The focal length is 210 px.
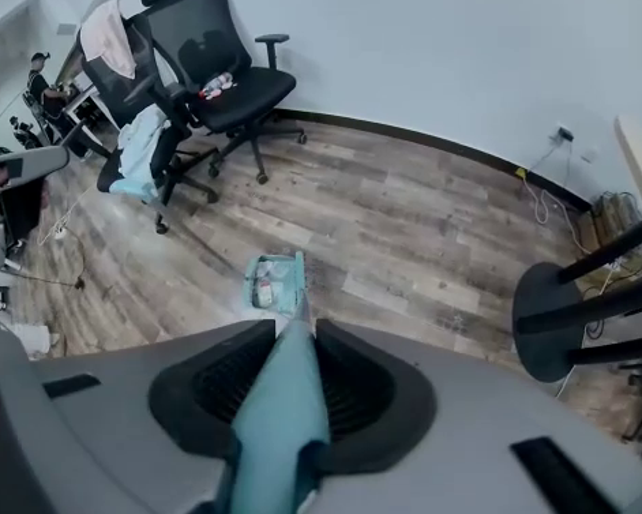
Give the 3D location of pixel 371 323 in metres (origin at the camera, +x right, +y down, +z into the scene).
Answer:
(0.203, 0.271, 0.825)

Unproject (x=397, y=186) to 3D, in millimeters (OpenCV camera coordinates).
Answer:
(415, -367, 1024)

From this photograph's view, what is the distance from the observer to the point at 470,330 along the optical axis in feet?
2.530

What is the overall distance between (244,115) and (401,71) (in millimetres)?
815

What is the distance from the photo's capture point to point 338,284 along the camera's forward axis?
890 millimetres

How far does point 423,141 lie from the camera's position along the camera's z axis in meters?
1.074

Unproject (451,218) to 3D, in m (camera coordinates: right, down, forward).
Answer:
(0.660, -0.170, 0.936)

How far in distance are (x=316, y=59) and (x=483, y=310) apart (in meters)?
1.511

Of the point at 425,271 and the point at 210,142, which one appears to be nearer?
the point at 425,271

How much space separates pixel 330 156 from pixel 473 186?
85.7cm

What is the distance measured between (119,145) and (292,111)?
1.171 meters

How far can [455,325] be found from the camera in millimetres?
786

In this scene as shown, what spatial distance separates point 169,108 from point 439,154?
1.491 metres

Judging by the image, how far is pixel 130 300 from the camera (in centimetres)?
92.1

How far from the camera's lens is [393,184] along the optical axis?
1.031 metres

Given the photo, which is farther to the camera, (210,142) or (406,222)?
(210,142)

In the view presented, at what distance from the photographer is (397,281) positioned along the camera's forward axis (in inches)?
34.31

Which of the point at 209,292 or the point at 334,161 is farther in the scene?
the point at 334,161

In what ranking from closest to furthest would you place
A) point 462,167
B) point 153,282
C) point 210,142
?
point 153,282
point 462,167
point 210,142

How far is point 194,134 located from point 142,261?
1.165 metres

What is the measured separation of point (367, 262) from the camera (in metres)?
0.910

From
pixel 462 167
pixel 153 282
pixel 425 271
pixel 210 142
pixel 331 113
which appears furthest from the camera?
pixel 210 142

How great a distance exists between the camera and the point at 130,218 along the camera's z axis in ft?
3.707
